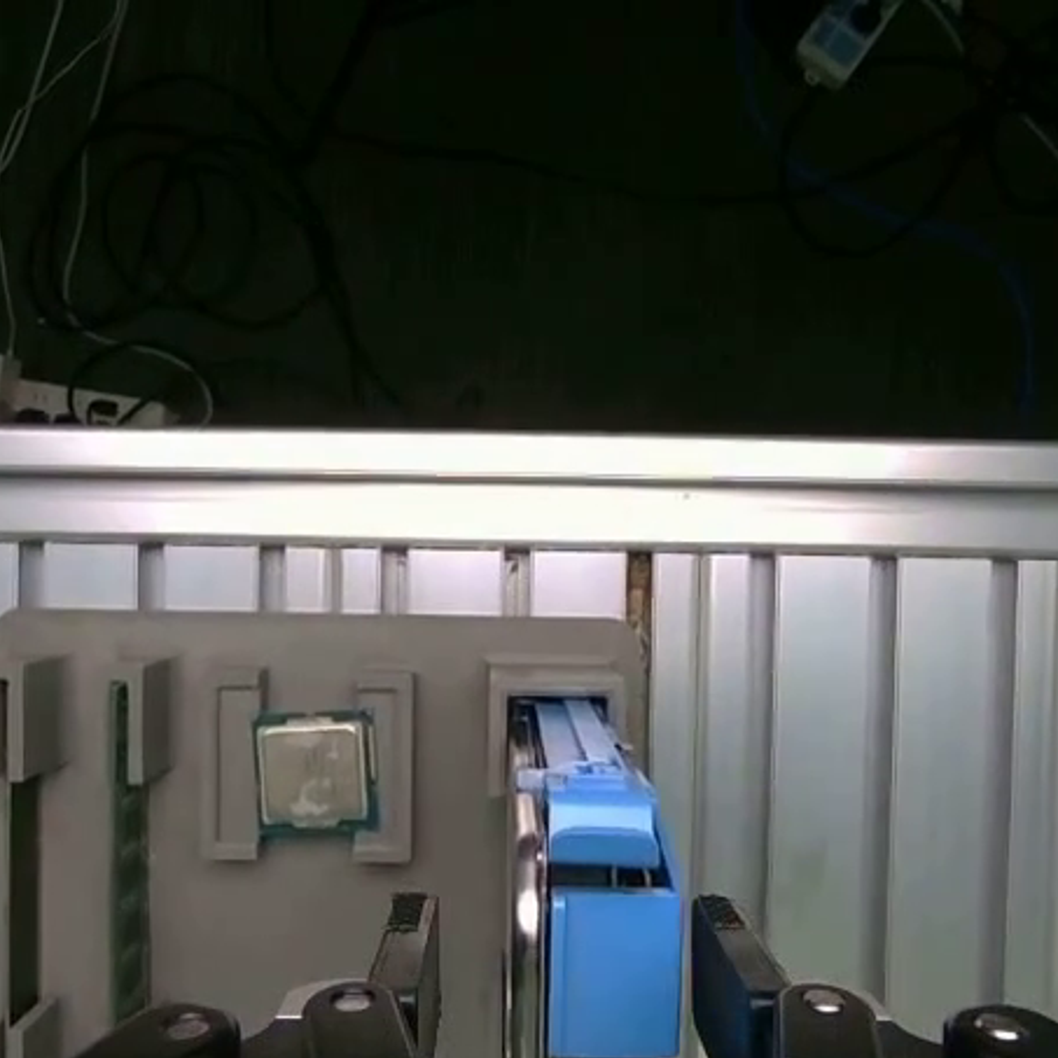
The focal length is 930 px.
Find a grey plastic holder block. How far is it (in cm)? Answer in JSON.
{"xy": [384, 690], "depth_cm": 28.4}
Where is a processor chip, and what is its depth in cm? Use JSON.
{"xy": [316, 769], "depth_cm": 28.0}
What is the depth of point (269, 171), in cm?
112.2
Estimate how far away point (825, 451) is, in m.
0.30
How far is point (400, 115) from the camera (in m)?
1.12
